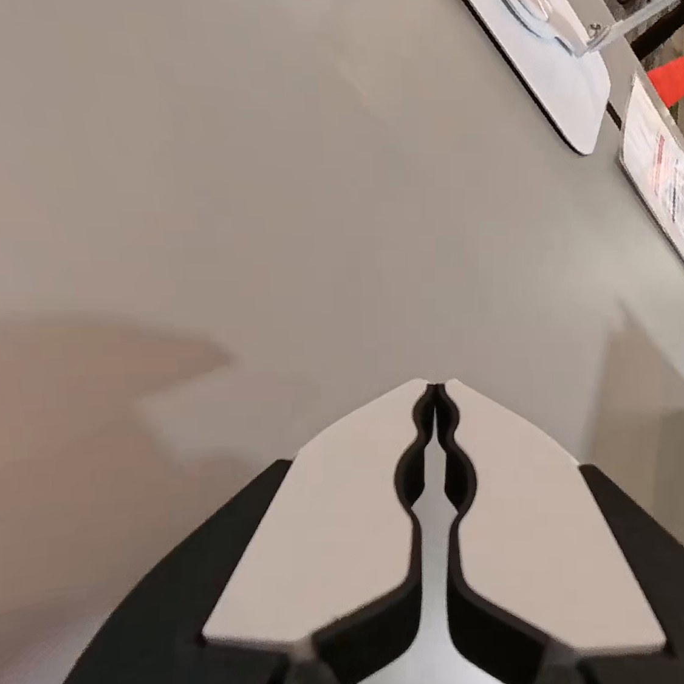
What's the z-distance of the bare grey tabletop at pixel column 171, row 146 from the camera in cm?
17.7 centimetres
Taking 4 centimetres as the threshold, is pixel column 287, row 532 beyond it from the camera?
Yes
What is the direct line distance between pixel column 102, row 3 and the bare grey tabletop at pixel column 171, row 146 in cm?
4.6 centimetres
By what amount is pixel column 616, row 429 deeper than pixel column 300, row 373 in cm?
9.2 centimetres
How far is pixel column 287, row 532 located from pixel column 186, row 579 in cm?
1.6 centimetres
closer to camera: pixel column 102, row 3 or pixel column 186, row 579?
Pixel column 186, row 579
